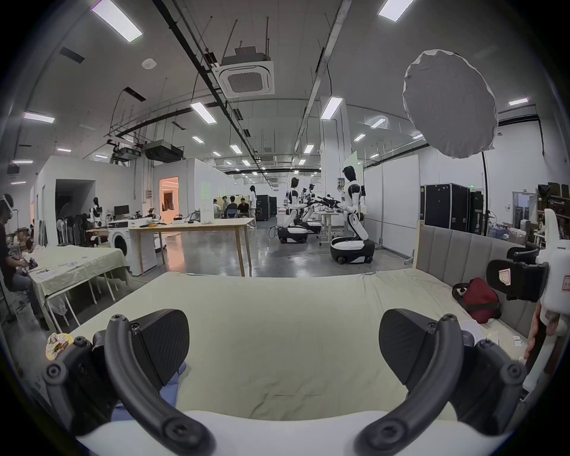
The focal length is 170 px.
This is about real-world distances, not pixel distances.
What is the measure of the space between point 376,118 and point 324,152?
142.19 inches

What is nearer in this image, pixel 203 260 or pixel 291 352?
pixel 291 352

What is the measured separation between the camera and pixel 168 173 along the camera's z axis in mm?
6130

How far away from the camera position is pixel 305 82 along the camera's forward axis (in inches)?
162.84

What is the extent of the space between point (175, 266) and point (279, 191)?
6.432 m

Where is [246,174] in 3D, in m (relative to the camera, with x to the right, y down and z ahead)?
(-1.920, -2.701, 8.044)

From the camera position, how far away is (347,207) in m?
2.366

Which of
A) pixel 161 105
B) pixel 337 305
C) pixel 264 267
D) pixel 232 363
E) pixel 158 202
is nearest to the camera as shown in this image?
pixel 232 363

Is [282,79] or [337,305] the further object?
[282,79]

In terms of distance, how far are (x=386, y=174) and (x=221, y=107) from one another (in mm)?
4365

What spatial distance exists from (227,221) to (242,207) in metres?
4.651

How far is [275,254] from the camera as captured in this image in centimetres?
329.1

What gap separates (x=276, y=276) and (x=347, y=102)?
7076mm

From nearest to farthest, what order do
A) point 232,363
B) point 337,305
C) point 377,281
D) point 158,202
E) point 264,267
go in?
point 232,363 < point 337,305 < point 377,281 < point 264,267 < point 158,202

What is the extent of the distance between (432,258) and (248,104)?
749.6 centimetres

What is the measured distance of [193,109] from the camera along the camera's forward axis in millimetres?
3095

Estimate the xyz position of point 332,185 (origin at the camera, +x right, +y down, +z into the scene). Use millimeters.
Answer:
(1701, -1552, 5780)

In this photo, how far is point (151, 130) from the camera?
506.1 centimetres

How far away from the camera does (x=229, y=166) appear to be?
8.046 m

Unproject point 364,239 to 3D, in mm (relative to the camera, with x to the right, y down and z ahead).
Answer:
(1292, 172, 2572)

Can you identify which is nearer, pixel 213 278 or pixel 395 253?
pixel 213 278

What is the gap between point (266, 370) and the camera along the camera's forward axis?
0.401 m

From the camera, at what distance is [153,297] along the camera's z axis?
2.485ft
